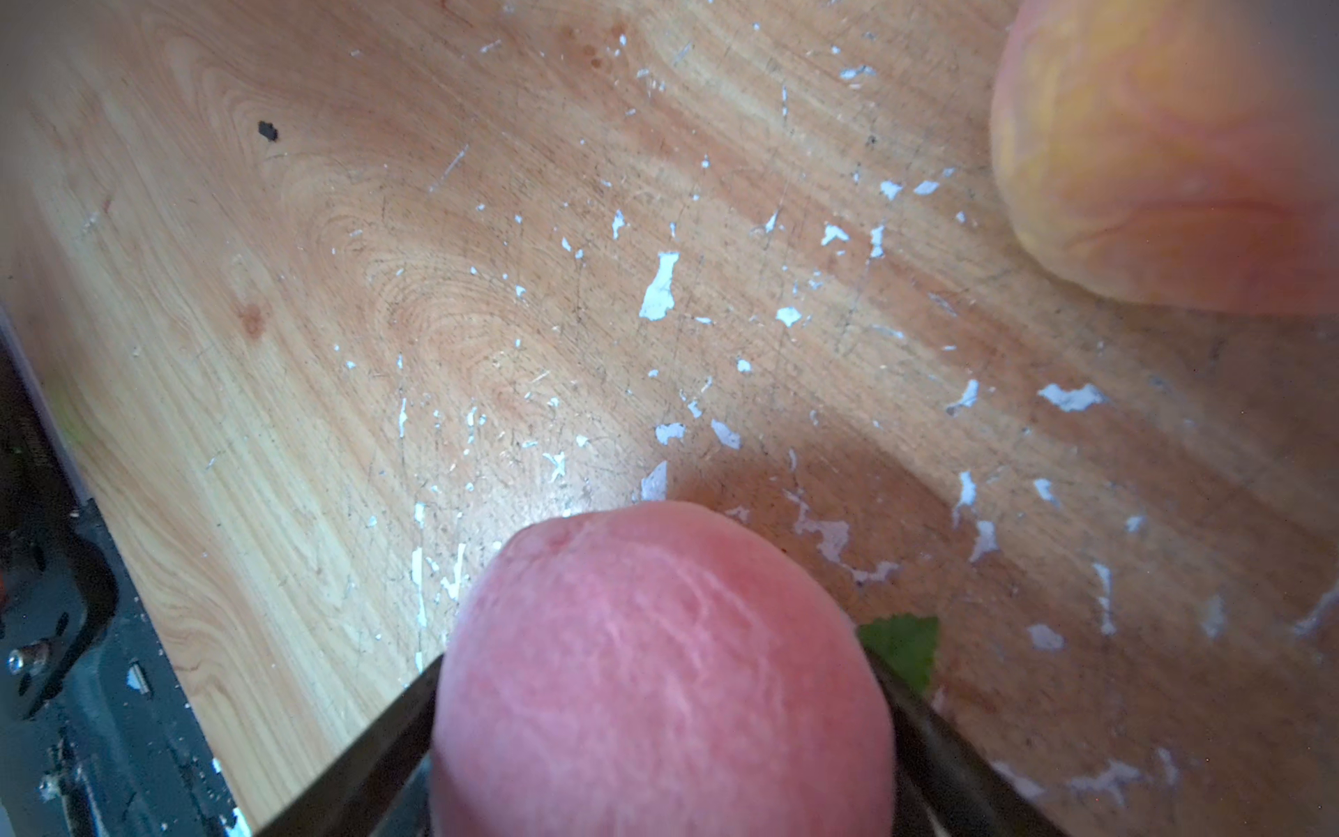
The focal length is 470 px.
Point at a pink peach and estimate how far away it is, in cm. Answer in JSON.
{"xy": [658, 674], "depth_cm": 6.1}
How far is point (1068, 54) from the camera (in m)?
0.07
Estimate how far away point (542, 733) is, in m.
0.06
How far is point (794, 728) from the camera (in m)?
0.06
